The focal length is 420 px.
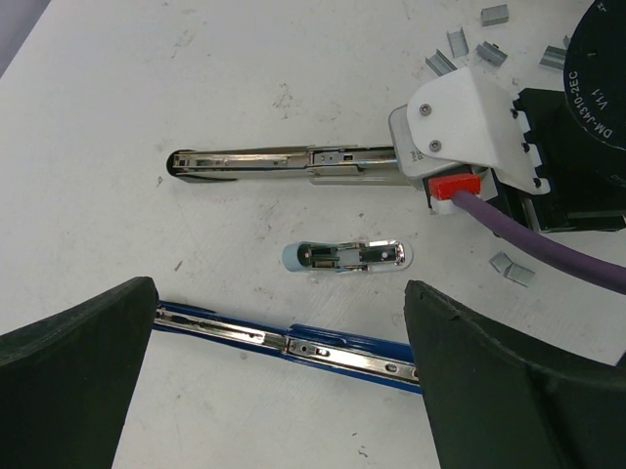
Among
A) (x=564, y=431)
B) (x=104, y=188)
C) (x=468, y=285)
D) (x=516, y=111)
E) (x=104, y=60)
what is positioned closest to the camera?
(x=564, y=431)

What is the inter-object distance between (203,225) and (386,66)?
23.0 cm

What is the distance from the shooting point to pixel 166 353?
40.2 cm

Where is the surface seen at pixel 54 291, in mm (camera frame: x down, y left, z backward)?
(62, 281, -443)

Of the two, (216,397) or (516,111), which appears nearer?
(516,111)

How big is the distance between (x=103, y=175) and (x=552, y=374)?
47.6 cm

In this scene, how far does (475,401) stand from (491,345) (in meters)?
0.014

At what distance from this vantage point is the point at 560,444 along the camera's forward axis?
0.064 metres

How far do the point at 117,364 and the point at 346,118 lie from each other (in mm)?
330

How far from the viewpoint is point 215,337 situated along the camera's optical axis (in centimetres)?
36.5

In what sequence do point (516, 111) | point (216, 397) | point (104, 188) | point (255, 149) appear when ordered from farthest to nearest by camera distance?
point (104, 188), point (255, 149), point (216, 397), point (516, 111)

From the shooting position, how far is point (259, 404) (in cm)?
37.4

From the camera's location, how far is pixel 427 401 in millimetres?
124

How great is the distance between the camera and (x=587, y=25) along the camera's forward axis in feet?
0.491

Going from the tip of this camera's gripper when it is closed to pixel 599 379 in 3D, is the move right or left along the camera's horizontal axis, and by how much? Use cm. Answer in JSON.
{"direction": "right", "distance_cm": 5.5}

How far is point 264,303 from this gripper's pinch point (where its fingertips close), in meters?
0.246

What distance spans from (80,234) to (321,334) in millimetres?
285

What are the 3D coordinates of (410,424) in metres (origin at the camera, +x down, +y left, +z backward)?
(0.155, -0.079, -0.344)

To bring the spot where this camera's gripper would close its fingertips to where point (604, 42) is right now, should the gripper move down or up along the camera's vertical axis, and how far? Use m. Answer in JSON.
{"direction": "up", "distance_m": 0.084}

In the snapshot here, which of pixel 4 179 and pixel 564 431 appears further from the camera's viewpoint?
pixel 4 179

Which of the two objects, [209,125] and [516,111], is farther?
[209,125]

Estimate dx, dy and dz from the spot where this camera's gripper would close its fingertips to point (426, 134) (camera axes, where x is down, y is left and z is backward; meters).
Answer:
(-0.066, -0.066, -0.053)

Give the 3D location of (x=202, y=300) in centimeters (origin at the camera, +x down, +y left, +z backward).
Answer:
(6.4, 10.6, -40.2)

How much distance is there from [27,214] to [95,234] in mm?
100

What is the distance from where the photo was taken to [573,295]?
1.093 ft

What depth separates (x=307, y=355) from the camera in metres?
0.344

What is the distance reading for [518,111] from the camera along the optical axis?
230mm
